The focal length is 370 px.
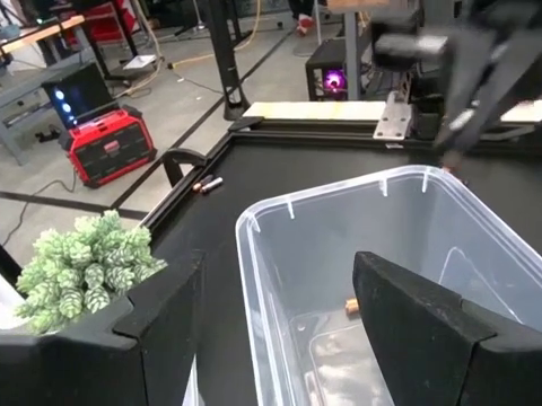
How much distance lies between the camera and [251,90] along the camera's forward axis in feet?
10.581

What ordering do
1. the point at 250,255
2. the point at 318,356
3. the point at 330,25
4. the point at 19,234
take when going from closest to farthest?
the point at 250,255 → the point at 318,356 → the point at 19,234 → the point at 330,25

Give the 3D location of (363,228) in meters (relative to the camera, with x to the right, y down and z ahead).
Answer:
(0.088, 0.025, 0.356)

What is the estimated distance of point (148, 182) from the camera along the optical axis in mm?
2309

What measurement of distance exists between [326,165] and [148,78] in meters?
3.923

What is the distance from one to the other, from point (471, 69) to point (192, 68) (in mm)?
4301

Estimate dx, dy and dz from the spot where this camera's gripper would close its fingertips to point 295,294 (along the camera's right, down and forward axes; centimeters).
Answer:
(2.2, 7.7, 27.5)

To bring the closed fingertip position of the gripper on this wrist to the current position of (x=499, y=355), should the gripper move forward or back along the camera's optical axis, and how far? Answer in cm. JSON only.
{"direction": "back", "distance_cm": 5.5}

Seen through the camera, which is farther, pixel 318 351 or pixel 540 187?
pixel 540 187

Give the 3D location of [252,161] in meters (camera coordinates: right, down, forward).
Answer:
(-0.037, -0.079, 0.703)

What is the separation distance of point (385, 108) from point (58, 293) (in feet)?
2.063

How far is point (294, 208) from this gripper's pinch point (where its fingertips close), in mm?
225

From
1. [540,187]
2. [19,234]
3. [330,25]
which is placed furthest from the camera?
[330,25]

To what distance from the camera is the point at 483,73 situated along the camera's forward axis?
9.93 inches

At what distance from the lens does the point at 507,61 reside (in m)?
0.244

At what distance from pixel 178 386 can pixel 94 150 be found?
2496 millimetres

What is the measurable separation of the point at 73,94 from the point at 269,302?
3328 millimetres

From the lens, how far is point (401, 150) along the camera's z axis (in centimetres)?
64.2

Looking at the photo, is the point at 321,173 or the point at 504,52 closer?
the point at 504,52

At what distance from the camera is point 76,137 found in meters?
2.261

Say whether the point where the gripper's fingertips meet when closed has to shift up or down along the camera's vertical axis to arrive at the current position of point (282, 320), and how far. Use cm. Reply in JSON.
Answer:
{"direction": "down", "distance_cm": 9.5}

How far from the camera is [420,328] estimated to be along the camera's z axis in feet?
0.241

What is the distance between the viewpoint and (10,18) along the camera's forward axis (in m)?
2.954

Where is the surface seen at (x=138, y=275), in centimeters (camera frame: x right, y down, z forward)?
(-13.5, 7.4, 36.3)

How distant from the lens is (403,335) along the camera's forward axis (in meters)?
0.080

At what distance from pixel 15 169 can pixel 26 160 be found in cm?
12.3
